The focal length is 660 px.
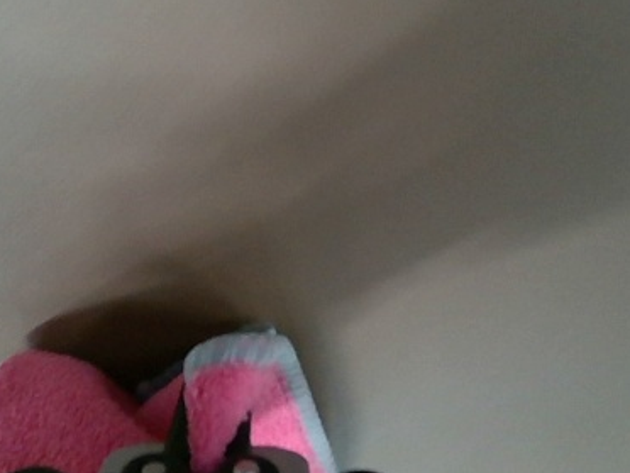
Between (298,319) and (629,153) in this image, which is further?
(298,319)

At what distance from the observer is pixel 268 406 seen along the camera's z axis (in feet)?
0.52

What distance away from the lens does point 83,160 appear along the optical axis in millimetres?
155

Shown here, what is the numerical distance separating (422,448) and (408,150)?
0.11m

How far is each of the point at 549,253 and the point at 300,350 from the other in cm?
7.5

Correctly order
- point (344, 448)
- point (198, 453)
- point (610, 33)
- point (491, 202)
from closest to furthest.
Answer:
point (198, 453) < point (610, 33) < point (491, 202) < point (344, 448)

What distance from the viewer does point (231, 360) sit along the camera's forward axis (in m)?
0.16

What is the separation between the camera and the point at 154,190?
6.38 inches

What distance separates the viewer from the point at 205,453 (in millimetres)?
130

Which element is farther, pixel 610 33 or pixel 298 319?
pixel 298 319

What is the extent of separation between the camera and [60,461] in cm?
14.4

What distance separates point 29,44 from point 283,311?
0.319 ft

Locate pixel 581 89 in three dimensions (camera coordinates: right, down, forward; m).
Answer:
(0.063, -0.035, 0.158)

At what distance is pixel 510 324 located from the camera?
0.20 metres

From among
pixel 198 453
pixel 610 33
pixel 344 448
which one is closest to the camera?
pixel 198 453

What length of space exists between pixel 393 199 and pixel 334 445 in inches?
3.74

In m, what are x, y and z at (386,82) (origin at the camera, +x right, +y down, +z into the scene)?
(0.017, -0.036, 0.152)

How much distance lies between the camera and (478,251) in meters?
0.18

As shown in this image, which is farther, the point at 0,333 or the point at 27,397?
the point at 0,333

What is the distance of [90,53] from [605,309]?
159 millimetres

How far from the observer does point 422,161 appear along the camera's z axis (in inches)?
6.49

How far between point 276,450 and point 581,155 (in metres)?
0.10

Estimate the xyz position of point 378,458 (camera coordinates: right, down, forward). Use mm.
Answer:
(21, 74, 229)
